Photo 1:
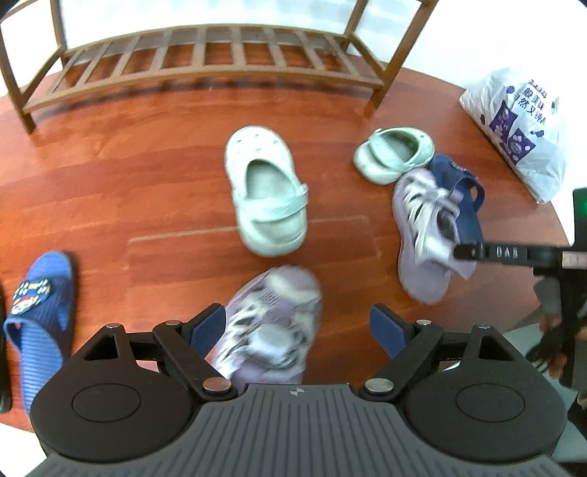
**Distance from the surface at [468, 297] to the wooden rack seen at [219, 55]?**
63.4cm

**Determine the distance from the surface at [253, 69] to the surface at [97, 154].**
26.7cm

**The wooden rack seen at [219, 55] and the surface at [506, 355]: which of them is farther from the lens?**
the wooden rack seen at [219, 55]

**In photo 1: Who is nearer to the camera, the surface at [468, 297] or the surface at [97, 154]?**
the surface at [97, 154]

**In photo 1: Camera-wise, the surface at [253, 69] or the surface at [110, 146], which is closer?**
the surface at [110, 146]

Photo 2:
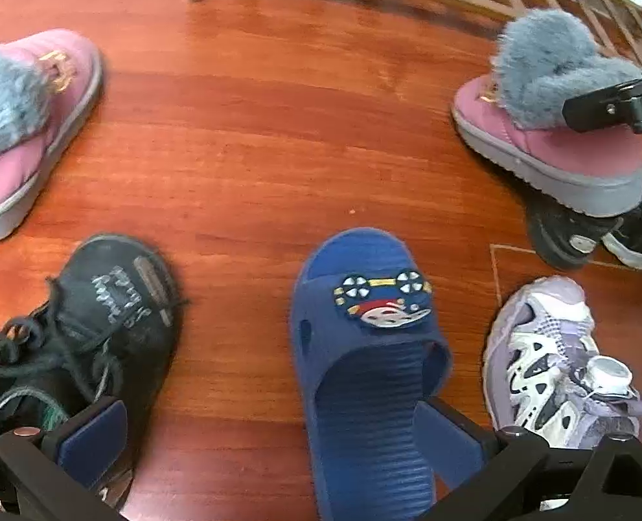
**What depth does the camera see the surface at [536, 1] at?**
57.3cm

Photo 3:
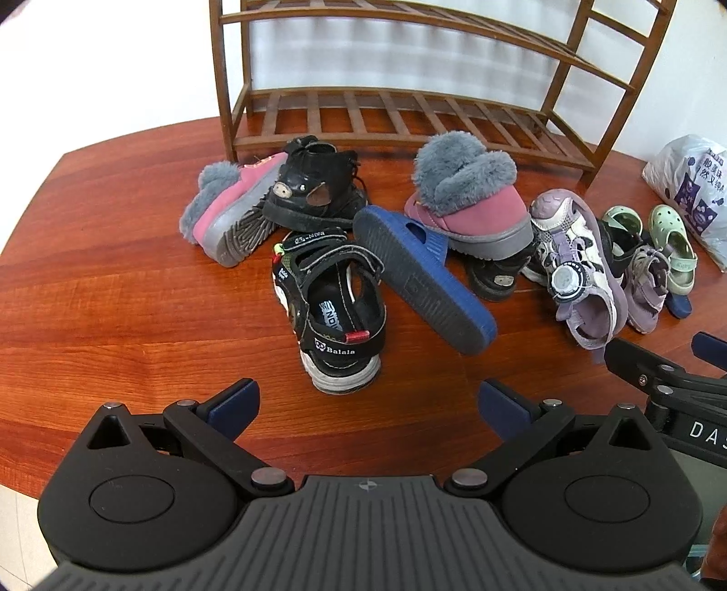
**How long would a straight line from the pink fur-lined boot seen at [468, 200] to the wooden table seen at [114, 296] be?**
41.4cm

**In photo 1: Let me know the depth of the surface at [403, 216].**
33.5cm

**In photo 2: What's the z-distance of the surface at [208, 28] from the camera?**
39.5cm

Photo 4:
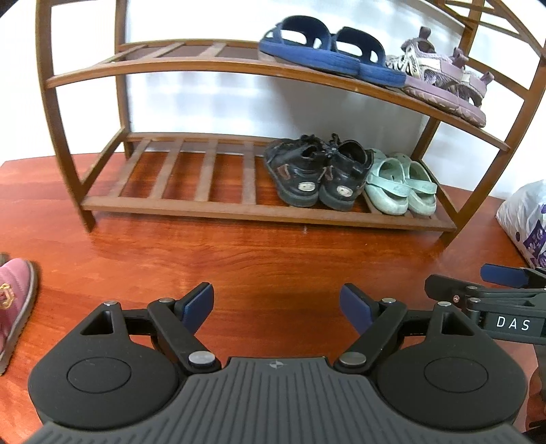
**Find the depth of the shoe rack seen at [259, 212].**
35.2cm

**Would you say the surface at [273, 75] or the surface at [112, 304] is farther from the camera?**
the surface at [273, 75]

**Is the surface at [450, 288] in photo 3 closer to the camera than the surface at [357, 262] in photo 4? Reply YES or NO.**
YES

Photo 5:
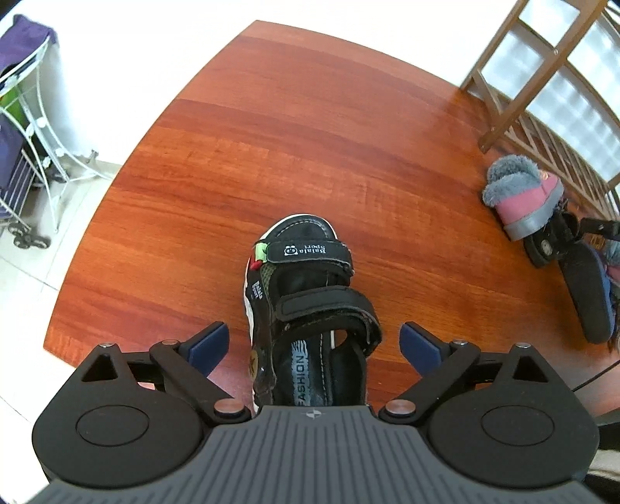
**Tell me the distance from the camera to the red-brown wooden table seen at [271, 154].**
31.6cm

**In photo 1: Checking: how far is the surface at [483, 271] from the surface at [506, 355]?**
38.4cm

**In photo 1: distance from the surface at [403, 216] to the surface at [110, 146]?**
41.8cm

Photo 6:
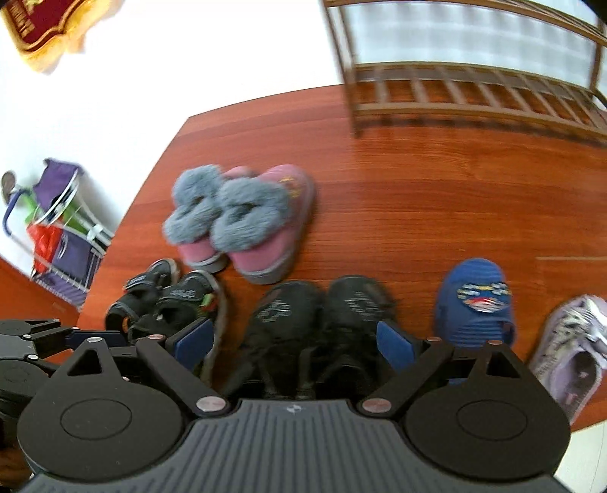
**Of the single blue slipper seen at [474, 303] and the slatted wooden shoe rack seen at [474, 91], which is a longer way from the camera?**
the slatted wooden shoe rack

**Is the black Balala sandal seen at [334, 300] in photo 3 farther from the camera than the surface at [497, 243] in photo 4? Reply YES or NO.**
NO

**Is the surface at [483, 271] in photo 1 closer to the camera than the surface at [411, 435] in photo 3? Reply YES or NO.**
NO

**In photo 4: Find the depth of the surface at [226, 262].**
34.9cm

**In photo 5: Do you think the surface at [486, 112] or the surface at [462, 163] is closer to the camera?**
the surface at [462, 163]

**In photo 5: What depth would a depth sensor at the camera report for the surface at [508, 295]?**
31.7cm

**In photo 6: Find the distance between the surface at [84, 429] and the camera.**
3.7cm

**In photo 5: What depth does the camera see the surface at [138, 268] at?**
22.8cm

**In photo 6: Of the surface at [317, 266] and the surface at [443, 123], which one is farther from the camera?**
the surface at [443, 123]

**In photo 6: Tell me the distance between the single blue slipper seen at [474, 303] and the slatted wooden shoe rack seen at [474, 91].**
53.0cm

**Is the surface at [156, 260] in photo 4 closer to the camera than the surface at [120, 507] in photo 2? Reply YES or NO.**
NO

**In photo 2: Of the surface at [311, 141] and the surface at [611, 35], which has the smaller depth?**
the surface at [311, 141]

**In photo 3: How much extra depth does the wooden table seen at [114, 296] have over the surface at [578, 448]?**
25.2cm

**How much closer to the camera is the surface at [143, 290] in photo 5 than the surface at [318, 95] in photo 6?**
35.7cm

